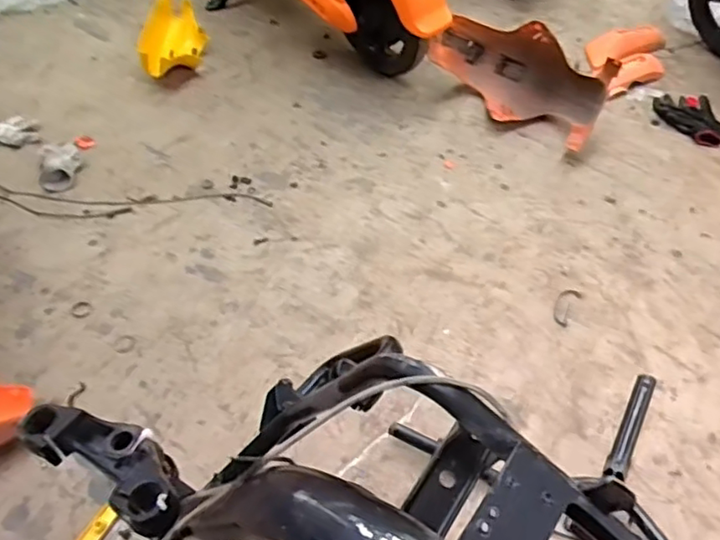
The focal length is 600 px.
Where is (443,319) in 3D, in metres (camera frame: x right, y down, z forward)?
(0.153, 0.090, 1.090)

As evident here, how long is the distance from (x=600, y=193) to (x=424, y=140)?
0.416 m

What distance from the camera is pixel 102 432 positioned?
573 millimetres

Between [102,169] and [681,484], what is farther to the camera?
[102,169]

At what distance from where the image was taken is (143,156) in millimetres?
1317

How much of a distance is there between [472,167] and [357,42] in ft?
1.449

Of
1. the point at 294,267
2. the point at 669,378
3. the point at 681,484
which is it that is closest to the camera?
the point at 681,484

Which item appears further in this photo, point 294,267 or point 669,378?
point 294,267

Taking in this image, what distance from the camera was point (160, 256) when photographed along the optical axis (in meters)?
1.143

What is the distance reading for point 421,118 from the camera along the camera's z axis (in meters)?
1.449

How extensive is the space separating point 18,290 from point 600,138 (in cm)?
127.1

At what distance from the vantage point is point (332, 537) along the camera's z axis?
0.976 feet

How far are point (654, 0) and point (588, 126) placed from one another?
0.987 m

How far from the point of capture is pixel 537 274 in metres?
1.155

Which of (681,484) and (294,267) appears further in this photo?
(294,267)

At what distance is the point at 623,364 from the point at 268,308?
62.9 centimetres

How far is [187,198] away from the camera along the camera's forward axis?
125.1 centimetres

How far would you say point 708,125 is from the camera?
4.804 ft

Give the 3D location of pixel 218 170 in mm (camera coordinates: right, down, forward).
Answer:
(-304, -216, 1325)

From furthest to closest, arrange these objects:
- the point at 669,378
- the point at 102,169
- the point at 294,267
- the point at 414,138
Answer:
the point at 414,138
the point at 102,169
the point at 294,267
the point at 669,378

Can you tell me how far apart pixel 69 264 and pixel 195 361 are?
31.8cm

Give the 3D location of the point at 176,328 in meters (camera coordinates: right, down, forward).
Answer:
(-0.314, 0.100, 1.058)

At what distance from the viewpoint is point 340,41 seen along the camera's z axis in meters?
1.662
